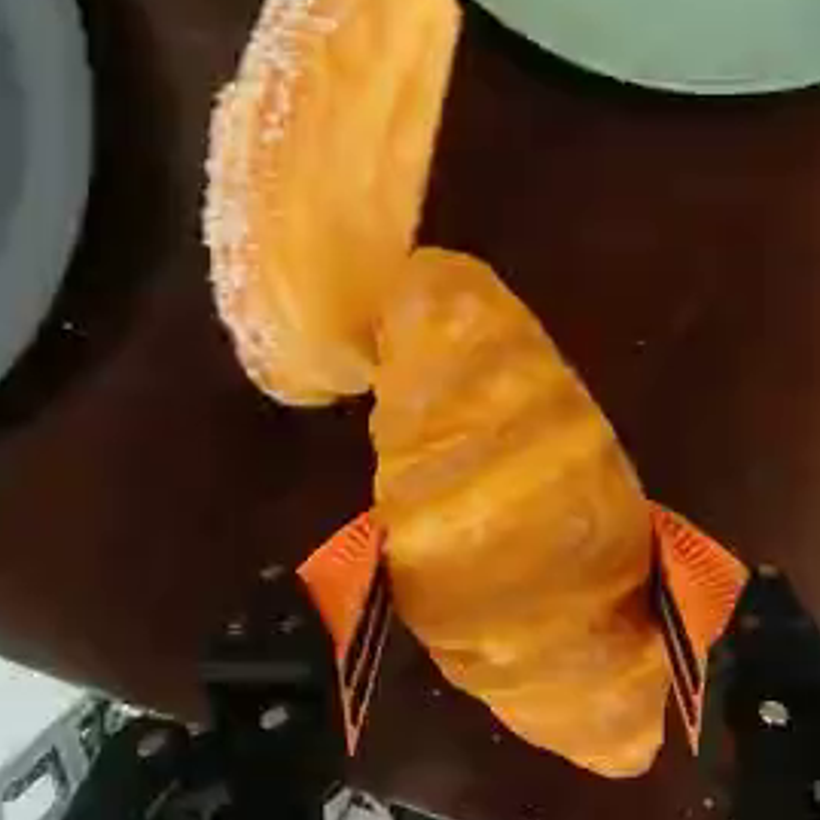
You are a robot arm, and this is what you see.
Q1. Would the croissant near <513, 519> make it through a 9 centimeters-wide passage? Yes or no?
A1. Yes.

